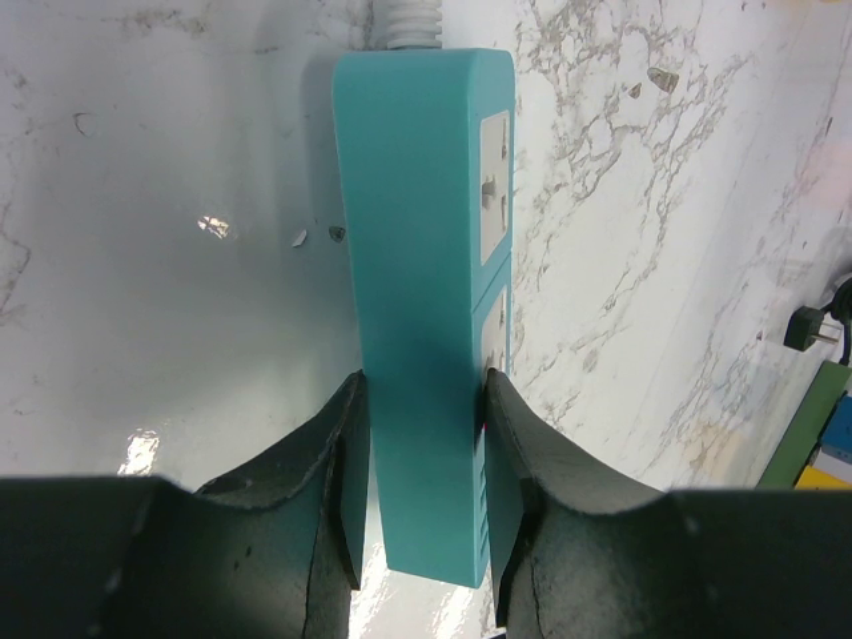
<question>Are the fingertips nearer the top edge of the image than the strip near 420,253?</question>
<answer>no</answer>
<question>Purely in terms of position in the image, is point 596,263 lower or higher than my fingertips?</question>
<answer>higher</answer>
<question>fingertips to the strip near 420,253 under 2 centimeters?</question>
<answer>no</answer>
